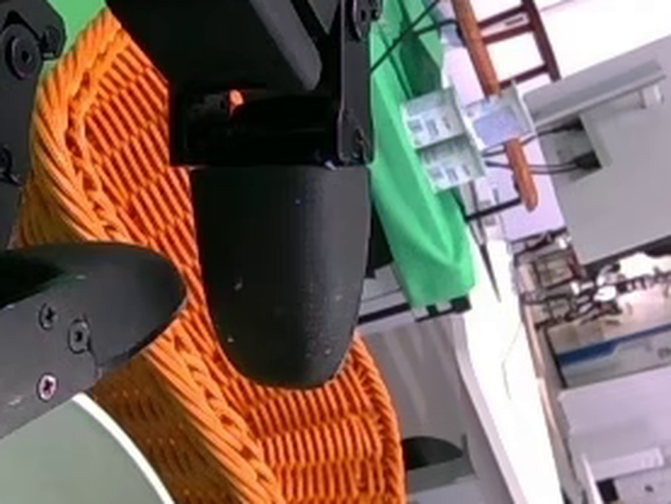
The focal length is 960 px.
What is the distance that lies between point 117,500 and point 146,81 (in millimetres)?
231

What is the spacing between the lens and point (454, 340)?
1.085 metres

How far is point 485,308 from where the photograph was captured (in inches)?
50.66

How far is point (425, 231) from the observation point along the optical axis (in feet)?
3.266

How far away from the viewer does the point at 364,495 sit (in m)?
0.491

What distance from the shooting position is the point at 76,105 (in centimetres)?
28.9

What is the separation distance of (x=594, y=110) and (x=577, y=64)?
526 mm

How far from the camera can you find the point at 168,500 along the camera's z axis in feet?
0.842

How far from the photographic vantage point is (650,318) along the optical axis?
575.4cm

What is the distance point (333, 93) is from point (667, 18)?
1.973 m

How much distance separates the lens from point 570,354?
5860mm

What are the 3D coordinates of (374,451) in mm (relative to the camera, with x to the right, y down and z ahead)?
(19, 103, 511)

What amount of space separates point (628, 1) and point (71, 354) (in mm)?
1969

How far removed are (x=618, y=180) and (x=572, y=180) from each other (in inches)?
2.70

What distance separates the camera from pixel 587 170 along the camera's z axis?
1.426 meters

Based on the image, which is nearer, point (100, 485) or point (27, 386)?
point (27, 386)

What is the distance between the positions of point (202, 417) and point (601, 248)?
1.086 metres

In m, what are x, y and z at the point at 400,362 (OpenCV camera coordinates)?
(0.073, 0.126, 1.130)

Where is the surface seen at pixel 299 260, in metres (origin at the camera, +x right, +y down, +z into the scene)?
(-0.006, 0.001, 0.156)
